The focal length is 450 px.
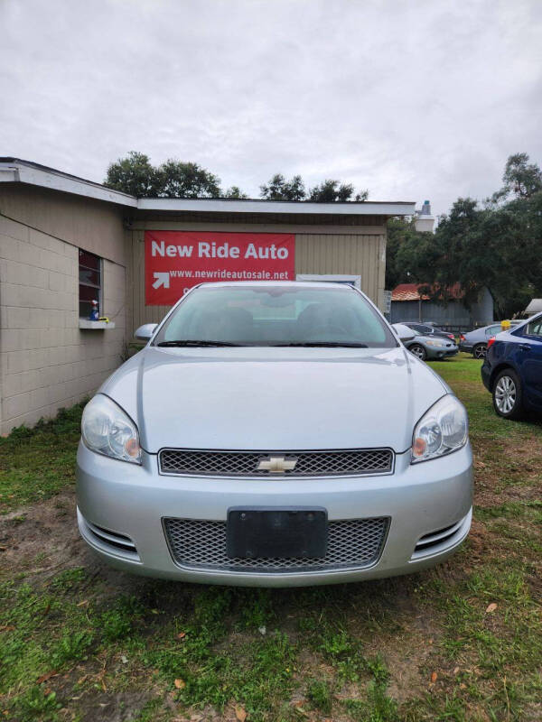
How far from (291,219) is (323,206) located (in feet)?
2.01

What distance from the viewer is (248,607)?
183 cm

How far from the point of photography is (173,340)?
260cm

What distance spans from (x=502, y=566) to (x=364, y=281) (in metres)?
6.24

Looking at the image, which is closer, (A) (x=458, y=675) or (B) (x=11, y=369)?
(A) (x=458, y=675)

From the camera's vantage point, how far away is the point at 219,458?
5.18 ft

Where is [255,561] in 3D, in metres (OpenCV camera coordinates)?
(-0.05, 0.70, 1.56)

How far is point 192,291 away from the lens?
10.3 feet

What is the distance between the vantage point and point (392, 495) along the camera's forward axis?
153cm

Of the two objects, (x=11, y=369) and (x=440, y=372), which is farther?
(x=440, y=372)

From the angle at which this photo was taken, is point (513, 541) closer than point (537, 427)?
Yes

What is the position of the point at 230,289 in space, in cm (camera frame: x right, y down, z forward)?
(-28, -50, 310)

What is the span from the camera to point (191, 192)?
28.5m

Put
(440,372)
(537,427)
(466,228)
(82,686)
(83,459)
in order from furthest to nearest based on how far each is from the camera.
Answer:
(466,228)
(440,372)
(537,427)
(83,459)
(82,686)

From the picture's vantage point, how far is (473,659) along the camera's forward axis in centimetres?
158

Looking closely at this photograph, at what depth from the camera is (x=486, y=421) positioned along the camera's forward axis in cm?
518

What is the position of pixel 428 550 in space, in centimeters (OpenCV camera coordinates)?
(58, 69, 164)

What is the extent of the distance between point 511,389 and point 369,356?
12.0 feet

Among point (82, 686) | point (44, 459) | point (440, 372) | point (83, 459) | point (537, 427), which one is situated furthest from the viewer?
point (440, 372)

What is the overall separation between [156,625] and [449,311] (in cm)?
3030

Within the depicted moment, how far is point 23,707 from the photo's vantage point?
1379 mm

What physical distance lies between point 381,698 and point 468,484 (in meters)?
0.78

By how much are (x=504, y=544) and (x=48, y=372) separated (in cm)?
468
